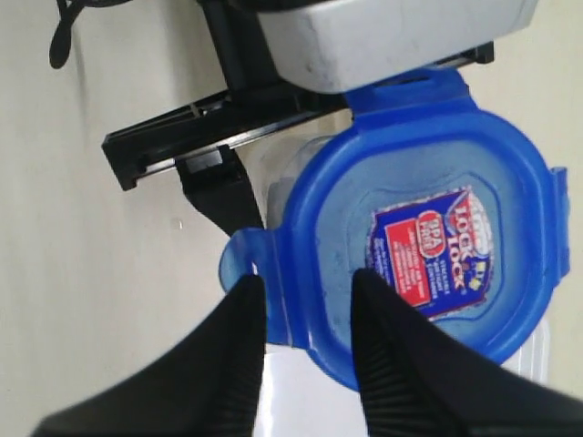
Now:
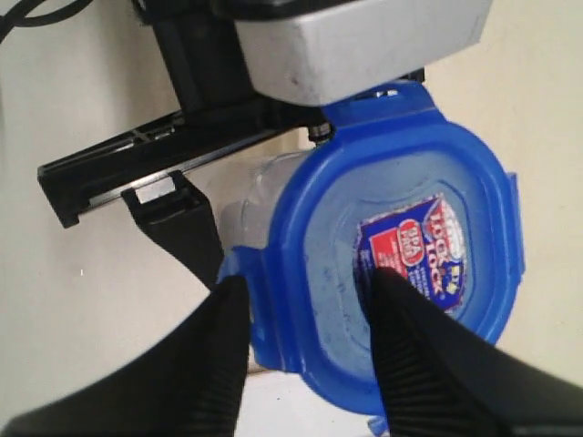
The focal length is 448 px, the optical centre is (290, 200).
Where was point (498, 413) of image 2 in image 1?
on the gripper
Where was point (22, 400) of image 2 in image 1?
[118, 335]
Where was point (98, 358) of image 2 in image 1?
[177, 302]
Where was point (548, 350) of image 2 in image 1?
out of view
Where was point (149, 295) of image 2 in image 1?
[216, 249]
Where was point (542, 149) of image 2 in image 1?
out of view
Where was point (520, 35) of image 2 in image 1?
out of view
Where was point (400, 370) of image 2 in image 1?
on the gripper
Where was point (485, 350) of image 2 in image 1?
on the gripper
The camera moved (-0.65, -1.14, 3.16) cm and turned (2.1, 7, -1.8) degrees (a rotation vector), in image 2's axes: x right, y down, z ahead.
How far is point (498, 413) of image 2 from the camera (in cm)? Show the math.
Same point in image 1: it moves with the camera, so can't triangulate
Depth by eye ≈ 5.4 cm
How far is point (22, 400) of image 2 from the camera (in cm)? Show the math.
Same point in image 1: (118, 335)
Lens distortion: small
Corrected for the turn = (118, 335) rotated by (-2.1, -7, 1.8) degrees = (44, 355)
Parallax in y = 355 − 400 = -45 px
Pixels from centre = 355 − 200 = 155 px
Depth = (focal length × move down − pixels from centre × move ahead) / parallax = (448 × (-1.14) − 155 × 3.16) / (-45) = (-510.72 − 489.8) / (-45) = -1000.52 / (-45) = 22.2 cm
